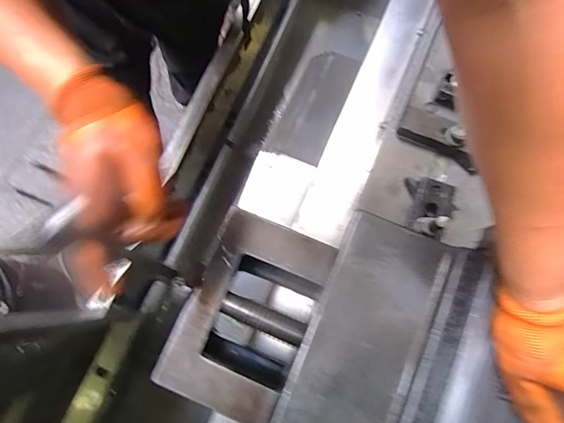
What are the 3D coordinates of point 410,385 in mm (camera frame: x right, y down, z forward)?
(123, 167, 378)

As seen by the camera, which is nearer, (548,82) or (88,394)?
(548,82)

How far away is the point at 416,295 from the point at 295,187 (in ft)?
1.619

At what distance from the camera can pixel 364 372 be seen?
0.387 m

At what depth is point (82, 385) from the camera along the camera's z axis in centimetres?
74.3

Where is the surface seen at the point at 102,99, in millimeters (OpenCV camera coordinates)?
(-149, -93, 326)

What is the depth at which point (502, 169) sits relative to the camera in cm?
24.8

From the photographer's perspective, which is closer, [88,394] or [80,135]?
[80,135]

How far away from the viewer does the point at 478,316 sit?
374mm

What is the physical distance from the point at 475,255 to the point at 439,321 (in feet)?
0.244

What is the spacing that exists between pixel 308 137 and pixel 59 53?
611mm

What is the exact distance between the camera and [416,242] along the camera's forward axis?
415mm

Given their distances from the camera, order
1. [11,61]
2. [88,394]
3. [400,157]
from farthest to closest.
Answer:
[88,394] → [400,157] → [11,61]

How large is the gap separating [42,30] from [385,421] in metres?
0.463

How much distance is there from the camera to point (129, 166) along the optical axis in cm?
30.1

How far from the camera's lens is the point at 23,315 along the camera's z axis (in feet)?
3.371

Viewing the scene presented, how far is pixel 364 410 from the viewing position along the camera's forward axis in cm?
37.8

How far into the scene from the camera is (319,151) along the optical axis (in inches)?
33.95

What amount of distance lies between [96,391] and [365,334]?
0.613m

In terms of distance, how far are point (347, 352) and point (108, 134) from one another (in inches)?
11.65

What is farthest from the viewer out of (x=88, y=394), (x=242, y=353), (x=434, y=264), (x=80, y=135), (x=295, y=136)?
(x=295, y=136)

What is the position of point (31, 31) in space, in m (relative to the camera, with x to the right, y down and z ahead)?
(-0.208, -0.149, 0.326)
